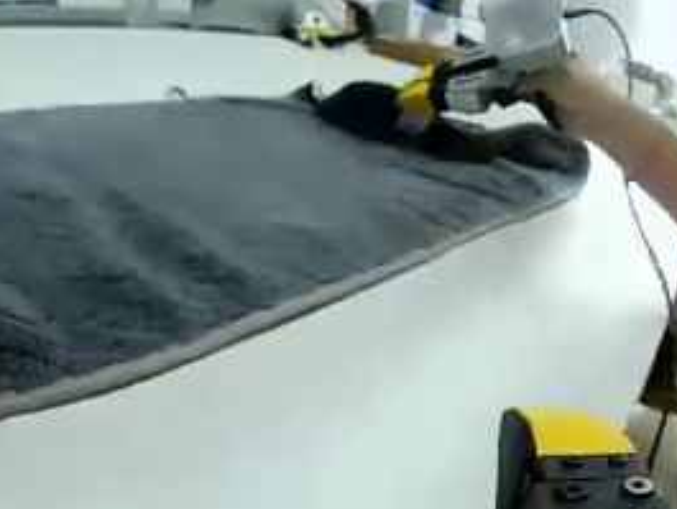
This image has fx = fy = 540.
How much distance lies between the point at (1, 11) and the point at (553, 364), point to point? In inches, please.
93.2 inches.
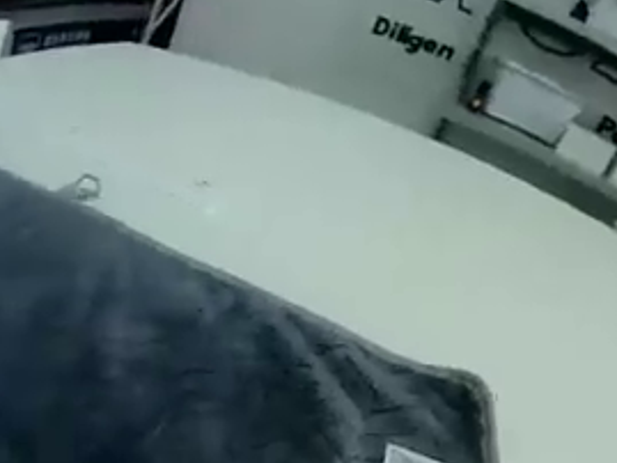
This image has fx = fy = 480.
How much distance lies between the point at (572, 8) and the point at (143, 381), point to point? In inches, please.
85.2 inches.
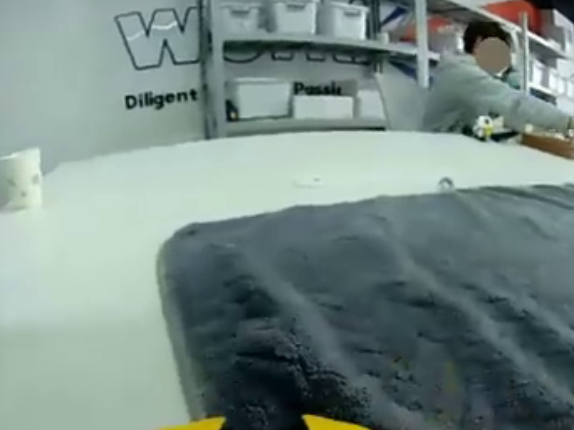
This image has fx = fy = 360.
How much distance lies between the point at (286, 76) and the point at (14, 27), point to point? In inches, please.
83.4 inches.
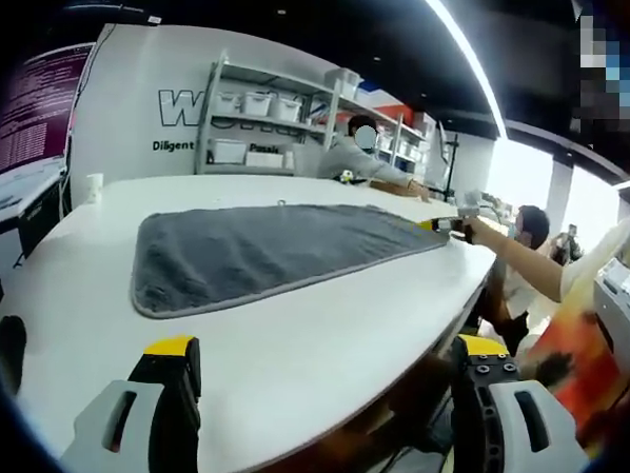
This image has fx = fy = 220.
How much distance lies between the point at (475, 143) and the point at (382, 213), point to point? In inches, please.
235.4 inches.
